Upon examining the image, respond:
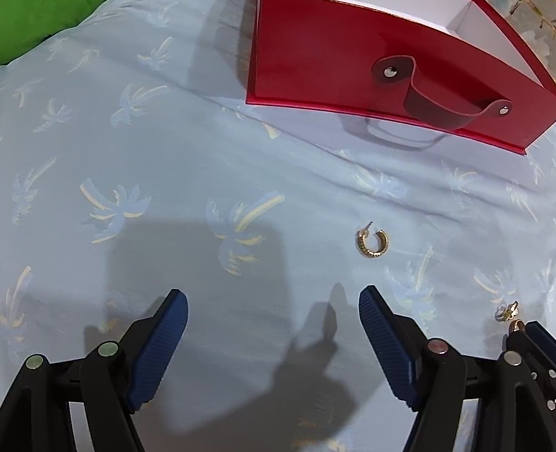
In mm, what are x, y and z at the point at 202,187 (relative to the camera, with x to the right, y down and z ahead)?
(-44, -23, 161)

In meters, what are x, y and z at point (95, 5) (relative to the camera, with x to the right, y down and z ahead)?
(-0.298, -0.358, 0.282)

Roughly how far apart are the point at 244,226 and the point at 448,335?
0.138 m

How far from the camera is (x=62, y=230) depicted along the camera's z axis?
0.444ft

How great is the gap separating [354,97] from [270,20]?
0.302 ft

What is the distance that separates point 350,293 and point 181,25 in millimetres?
312

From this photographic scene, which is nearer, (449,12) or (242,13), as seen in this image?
(242,13)

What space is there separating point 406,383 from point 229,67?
0.254 metres

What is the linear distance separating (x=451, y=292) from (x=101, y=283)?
0.203 meters

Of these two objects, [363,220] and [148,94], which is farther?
[148,94]

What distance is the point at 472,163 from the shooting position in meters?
0.209

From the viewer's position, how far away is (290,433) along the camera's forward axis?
4.25 inches

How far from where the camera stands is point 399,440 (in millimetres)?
108

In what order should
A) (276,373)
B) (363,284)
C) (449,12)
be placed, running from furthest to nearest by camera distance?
(449,12)
(363,284)
(276,373)

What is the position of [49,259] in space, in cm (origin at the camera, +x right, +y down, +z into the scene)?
(-13.4, 2.2, 12.6)

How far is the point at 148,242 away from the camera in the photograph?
14.1 centimetres

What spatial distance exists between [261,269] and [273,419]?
0.251ft

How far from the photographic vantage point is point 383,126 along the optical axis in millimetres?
209

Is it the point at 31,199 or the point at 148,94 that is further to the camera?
the point at 148,94

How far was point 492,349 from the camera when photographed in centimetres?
13.5

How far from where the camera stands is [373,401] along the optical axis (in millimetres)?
119

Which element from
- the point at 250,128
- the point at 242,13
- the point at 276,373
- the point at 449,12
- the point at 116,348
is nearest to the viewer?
the point at 116,348

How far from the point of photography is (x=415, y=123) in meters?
0.215
